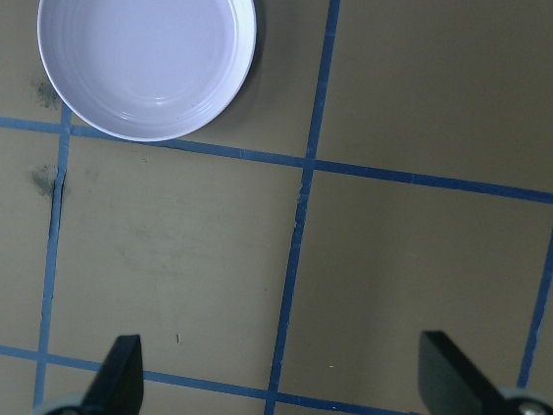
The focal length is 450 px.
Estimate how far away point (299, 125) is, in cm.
43.3
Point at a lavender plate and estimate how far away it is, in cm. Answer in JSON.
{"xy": [146, 37], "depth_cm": 43.1}
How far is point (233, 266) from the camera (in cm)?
45.1
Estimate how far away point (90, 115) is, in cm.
42.3
